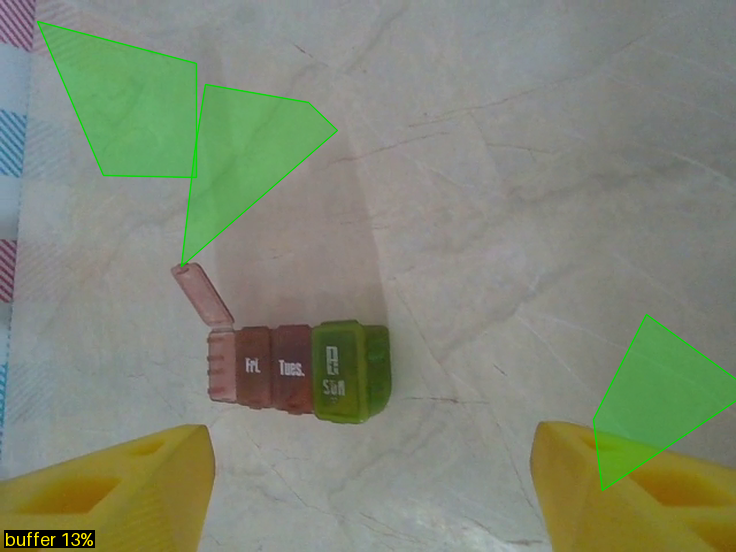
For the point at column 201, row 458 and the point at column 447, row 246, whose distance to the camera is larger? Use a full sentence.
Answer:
In terms of distance to the camera, between the point at column 201, row 458 and the point at column 447, row 246 the larger belongs to the point at column 447, row 246.
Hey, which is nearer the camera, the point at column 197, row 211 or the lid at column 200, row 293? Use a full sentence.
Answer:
Between the point at column 197, row 211 and the lid at column 200, row 293, the one that comes first in depth is the lid at column 200, row 293.
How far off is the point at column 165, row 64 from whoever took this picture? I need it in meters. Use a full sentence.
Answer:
Measured from the camera, the point at column 165, row 64 is 0.347 meters away.
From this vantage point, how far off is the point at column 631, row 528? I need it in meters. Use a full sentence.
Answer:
Along the camera's viewing axis, the point at column 631, row 528 is 0.061 meters out.
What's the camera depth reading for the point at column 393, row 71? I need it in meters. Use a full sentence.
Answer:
The point at column 393, row 71 has a depth from the camera of 0.207 meters.
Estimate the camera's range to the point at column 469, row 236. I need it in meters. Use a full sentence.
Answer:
The point at column 469, row 236 is at a depth of 0.179 meters.
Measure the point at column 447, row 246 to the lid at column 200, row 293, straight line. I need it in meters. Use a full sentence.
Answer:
A straight line from the point at column 447, row 246 to the lid at column 200, row 293 would be 0.132 meters long.
